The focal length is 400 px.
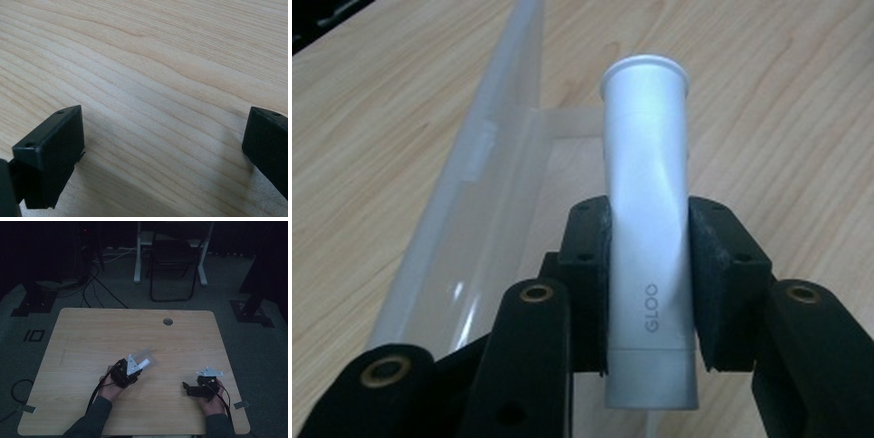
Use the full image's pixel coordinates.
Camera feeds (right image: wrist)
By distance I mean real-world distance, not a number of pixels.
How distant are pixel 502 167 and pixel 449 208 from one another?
0.070m

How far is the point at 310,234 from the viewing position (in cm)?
22.7

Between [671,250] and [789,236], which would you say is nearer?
[671,250]

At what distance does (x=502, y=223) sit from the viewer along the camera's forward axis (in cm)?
17.5

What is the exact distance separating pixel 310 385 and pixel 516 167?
0.429 ft

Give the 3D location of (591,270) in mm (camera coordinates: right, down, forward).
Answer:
(2, 10, 74)

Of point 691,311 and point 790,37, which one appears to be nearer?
point 691,311

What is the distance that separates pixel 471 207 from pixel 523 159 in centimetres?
8.4

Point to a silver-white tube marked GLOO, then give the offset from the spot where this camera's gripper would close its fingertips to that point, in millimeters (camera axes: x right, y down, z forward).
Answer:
[647,227], offset (-4, -5, -24)

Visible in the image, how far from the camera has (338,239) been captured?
0.219 metres

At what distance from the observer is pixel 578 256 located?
0.252ft

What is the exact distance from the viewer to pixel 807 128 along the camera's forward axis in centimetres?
18.1

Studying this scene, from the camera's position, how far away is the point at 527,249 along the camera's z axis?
0.185 meters

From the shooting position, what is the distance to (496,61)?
121mm

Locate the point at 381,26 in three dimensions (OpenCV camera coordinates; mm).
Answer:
(-164, -158, 332)

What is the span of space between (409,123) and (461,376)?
0.745ft

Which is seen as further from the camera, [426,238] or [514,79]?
[514,79]

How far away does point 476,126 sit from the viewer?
0.355 ft
